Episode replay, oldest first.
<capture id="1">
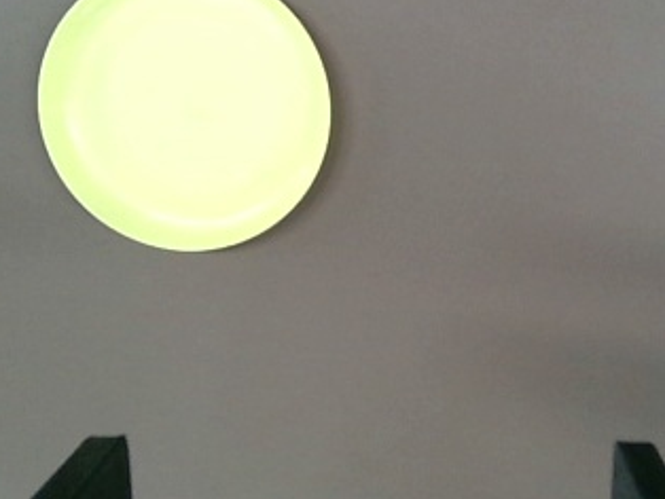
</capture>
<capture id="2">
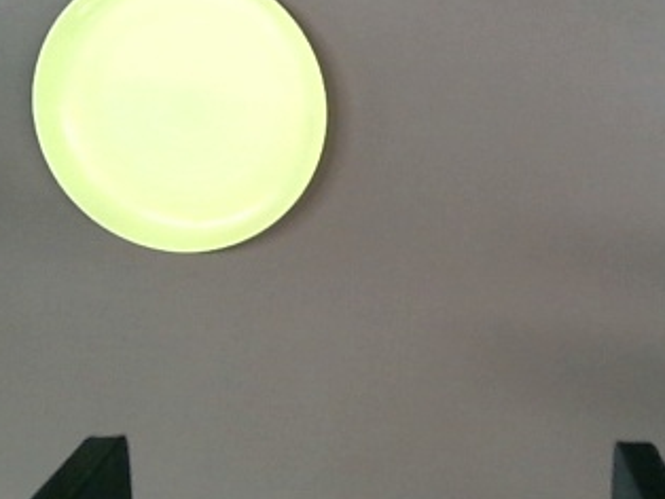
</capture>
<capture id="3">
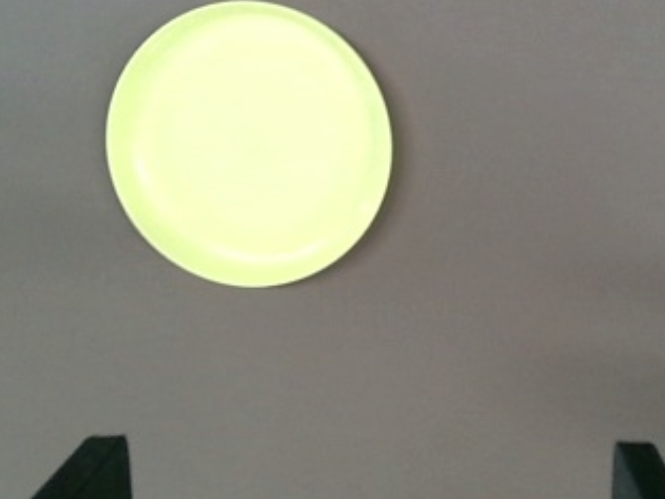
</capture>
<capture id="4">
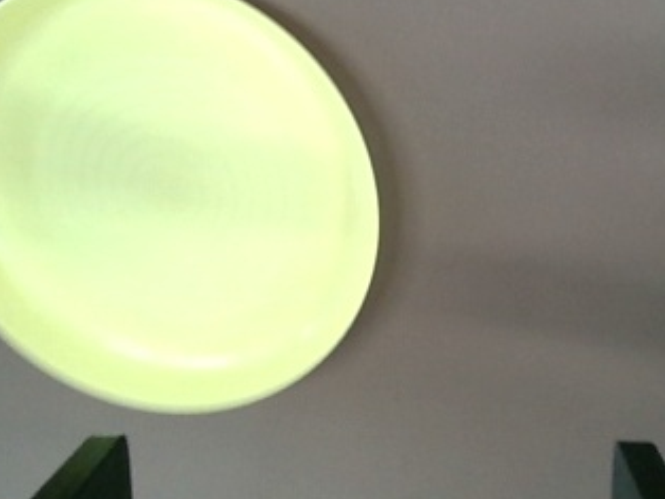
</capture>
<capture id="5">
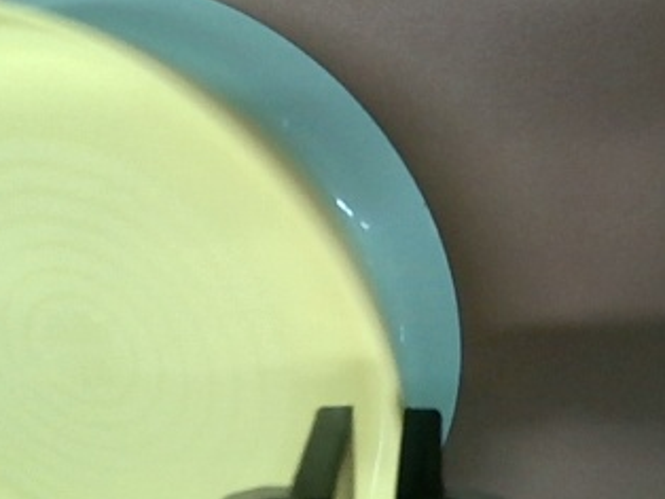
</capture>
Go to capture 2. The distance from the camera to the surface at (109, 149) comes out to 54 cm.
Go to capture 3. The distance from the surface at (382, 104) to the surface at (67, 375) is 29 cm.
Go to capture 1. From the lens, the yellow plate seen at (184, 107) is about 53 cm away.
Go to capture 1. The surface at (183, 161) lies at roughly 54 cm from the camera.
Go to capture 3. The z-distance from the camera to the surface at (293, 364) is 57 cm.
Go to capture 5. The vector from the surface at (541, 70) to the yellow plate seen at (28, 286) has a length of 14 cm.
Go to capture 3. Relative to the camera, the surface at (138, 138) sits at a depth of 55 cm.
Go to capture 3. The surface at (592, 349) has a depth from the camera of 53 cm.
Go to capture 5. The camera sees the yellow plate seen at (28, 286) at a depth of 22 cm.
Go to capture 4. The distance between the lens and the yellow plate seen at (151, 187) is 34 cm.
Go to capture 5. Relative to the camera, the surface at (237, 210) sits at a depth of 18 cm.
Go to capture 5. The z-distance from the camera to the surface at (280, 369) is 19 cm.
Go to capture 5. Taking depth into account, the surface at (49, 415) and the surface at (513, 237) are 13 cm apart.
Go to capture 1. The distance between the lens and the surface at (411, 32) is 51 cm.
